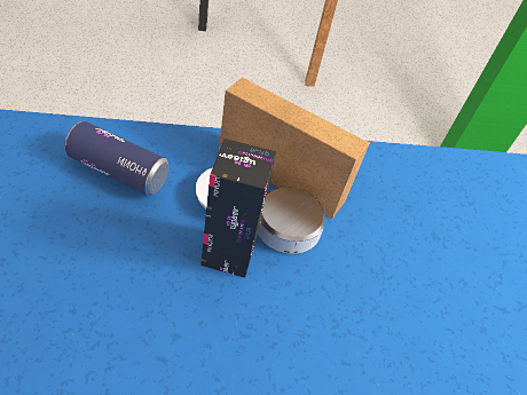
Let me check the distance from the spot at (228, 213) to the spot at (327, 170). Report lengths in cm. 16.5
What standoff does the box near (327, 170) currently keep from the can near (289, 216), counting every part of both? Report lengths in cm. 0.8
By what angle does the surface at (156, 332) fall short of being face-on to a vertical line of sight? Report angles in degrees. 0
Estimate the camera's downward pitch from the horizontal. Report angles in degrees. 49
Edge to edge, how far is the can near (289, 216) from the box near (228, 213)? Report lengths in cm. 0.7
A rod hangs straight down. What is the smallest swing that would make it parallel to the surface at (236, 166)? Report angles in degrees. 90
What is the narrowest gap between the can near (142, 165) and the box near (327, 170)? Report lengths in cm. 8.7
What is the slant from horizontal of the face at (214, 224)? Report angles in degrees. 90
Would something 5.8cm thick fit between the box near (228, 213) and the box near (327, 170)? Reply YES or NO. YES
